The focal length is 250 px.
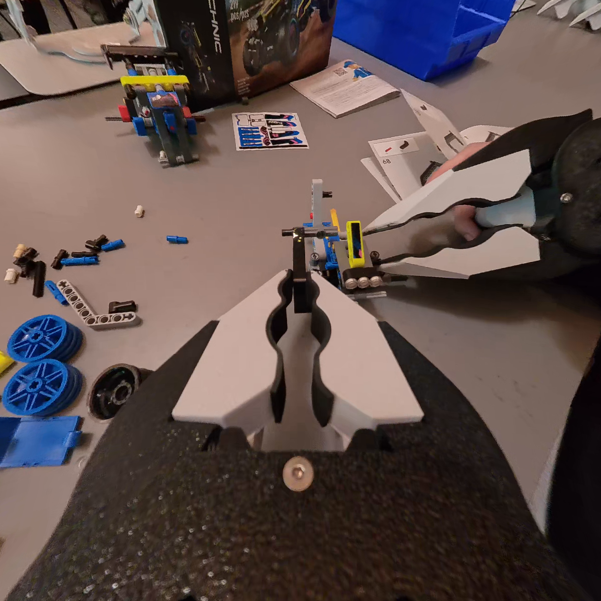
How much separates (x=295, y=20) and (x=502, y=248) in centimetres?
37.8

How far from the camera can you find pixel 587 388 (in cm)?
18.5

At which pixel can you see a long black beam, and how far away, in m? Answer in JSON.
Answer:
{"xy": [299, 257], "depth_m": 0.160}

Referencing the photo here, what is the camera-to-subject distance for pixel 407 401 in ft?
0.224

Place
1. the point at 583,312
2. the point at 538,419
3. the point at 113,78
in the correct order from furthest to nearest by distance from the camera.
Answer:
the point at 113,78 → the point at 583,312 → the point at 538,419

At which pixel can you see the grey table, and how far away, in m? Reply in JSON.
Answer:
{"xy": [195, 195], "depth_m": 0.245}

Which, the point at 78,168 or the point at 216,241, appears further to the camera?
the point at 78,168

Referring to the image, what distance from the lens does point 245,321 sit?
96 millimetres

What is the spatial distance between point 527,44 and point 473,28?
246 mm

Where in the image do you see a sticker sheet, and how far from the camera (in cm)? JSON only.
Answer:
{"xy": [270, 130], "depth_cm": 31.0}

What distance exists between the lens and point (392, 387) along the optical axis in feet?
0.237

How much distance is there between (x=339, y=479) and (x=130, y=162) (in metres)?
0.330

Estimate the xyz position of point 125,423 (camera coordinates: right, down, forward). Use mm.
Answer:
(-43, 30, 62)

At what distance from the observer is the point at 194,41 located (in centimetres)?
25.9

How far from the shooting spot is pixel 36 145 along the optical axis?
25.8 centimetres

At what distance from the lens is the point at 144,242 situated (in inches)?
8.42

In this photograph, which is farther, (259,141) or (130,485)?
(259,141)

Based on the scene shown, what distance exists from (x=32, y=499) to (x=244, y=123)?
0.377 meters

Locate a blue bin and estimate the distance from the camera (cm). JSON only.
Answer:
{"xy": [422, 32], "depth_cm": 38.0}

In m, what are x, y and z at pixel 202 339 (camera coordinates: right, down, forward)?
(-0.034, 0.013, 0.088)

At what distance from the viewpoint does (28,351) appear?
14.9cm
